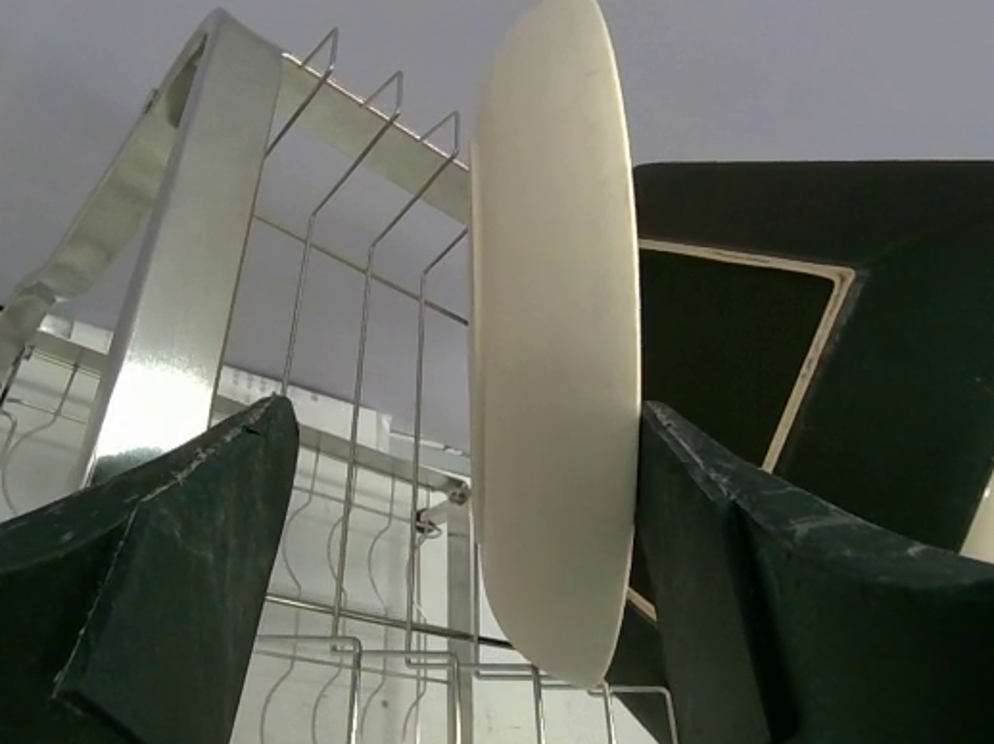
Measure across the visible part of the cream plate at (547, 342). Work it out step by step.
Physical size ≈ 3.2 cm
Edges: (471, 337), (639, 337)
Size in the image = 639 - 471 = 168 px
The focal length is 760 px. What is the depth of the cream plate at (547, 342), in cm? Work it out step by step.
Distance from the camera = focal length × physical size / size in the image = 760 × 3.2 / 168 = 14.5 cm
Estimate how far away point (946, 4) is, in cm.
41.0
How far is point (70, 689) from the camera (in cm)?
7.1
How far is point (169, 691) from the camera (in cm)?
9.3
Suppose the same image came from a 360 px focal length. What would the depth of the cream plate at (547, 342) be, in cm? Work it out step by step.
Distance from the camera = focal length × physical size / size in the image = 360 × 3.2 / 168 = 6.9 cm
